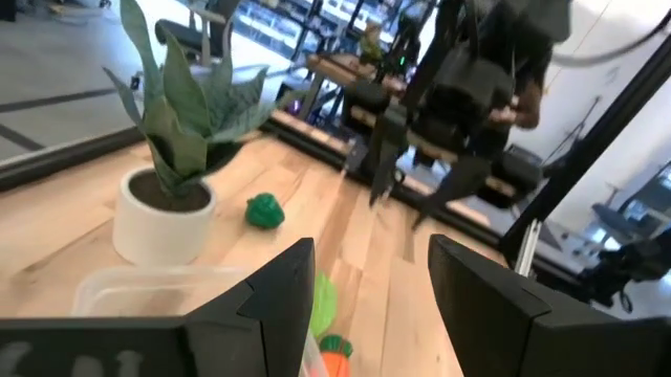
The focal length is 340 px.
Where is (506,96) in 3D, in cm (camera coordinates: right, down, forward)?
(13.0, -7.4, 26.1)

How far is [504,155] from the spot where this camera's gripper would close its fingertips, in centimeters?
23.3

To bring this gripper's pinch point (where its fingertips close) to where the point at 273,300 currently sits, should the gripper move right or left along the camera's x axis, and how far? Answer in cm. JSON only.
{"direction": "left", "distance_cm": 2.3}

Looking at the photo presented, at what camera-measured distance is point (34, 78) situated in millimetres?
2053

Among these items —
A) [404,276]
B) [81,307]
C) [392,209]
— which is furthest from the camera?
[392,209]

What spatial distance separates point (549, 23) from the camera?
0.264m

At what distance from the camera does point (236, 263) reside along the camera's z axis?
1.352 ft

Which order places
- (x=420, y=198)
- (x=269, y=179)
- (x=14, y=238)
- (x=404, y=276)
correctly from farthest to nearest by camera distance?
(x=420, y=198) > (x=269, y=179) > (x=404, y=276) > (x=14, y=238)

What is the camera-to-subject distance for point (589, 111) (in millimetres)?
3996

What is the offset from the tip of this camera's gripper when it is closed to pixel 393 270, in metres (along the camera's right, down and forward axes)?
(0.077, 0.107, 0.434)

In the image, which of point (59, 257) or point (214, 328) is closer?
point (214, 328)

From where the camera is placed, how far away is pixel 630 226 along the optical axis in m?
3.467

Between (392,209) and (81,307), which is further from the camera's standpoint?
(392,209)

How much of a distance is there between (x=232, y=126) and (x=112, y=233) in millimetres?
187

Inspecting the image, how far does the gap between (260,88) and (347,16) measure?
399.8cm

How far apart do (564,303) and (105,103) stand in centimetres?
268.4

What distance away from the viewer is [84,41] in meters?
2.802

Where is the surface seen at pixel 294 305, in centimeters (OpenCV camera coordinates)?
(-1.0, 2.6, 7.8)

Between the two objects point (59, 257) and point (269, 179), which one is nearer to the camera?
point (59, 257)

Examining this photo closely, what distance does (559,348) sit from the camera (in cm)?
5.1

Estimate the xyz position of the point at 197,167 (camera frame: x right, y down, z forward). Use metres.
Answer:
(-0.132, -0.023, 0.317)

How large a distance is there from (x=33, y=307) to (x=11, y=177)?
0.166 meters

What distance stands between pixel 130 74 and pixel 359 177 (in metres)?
2.696

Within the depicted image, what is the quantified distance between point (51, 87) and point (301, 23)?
9.016ft

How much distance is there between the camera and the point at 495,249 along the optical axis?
2.583 ft

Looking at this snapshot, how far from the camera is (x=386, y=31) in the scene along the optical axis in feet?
9.700

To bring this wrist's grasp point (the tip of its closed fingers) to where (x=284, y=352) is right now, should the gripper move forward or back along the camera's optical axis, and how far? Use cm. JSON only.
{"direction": "back", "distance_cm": 3.8}
